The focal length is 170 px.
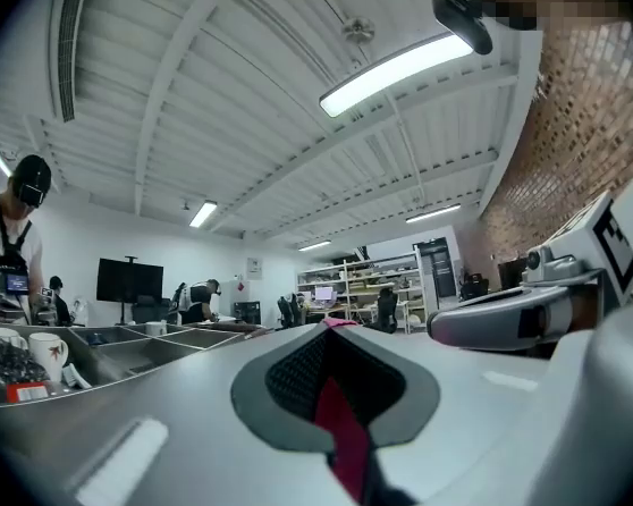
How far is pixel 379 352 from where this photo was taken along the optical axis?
70 millimetres

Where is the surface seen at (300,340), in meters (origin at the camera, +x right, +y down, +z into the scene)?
(-0.009, 0.046, 0.084)

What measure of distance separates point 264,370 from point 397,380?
5.2cm

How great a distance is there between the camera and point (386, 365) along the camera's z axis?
6.1cm

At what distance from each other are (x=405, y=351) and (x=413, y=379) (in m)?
0.019

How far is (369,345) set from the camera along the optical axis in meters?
0.077

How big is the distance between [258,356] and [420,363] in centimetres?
6.9

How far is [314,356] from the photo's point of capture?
0.291 ft

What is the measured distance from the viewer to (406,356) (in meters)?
0.063

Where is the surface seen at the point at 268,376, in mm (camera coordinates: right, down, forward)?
(-19, 49, 59)

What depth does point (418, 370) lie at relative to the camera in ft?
0.176

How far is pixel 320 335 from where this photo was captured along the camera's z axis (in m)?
0.095

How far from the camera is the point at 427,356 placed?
60 mm

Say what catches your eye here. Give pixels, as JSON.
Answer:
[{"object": "cloth", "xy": [343, 436]}, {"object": "cart", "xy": [133, 351]}]
